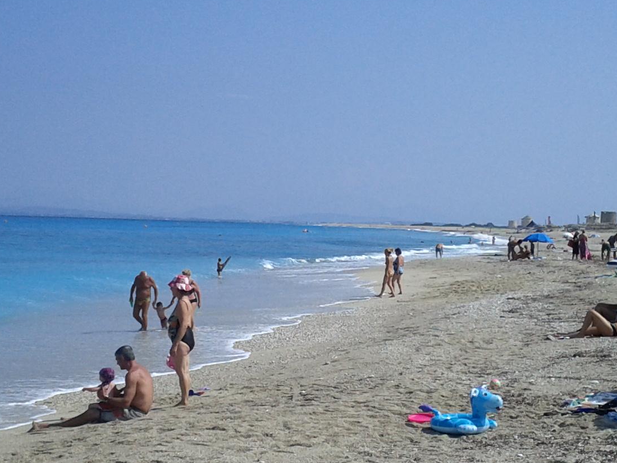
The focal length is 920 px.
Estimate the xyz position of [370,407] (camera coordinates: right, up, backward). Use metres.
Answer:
(0.66, -1.88, -9.81)

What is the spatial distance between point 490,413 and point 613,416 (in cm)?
116

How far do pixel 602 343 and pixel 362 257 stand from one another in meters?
48.5

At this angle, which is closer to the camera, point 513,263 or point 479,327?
point 479,327

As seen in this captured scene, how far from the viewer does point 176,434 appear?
890 cm

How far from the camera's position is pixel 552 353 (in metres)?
13.3

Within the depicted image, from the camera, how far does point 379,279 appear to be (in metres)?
38.3

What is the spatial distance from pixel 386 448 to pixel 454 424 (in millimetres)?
855

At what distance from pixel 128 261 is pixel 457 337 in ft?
127

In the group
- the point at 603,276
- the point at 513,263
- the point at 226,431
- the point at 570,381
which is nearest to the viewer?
the point at 226,431

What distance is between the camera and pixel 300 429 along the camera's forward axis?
8.86m

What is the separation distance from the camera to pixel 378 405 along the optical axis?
9.85m

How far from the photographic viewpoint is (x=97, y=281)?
35.5m

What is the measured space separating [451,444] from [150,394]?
3564mm

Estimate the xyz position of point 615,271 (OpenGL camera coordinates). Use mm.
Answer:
(10766, -1420, -32513)

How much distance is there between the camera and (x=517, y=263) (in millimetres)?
42751

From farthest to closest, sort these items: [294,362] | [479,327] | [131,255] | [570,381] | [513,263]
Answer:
1. [131,255]
2. [513,263]
3. [479,327]
4. [294,362]
5. [570,381]

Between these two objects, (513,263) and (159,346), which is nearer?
(159,346)

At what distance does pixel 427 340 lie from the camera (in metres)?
15.1

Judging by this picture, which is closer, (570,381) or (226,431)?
(226,431)

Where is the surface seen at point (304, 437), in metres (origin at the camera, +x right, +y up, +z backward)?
(-0.04, -1.91, -8.52)

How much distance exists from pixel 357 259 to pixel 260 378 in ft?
146

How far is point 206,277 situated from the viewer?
37.9 m
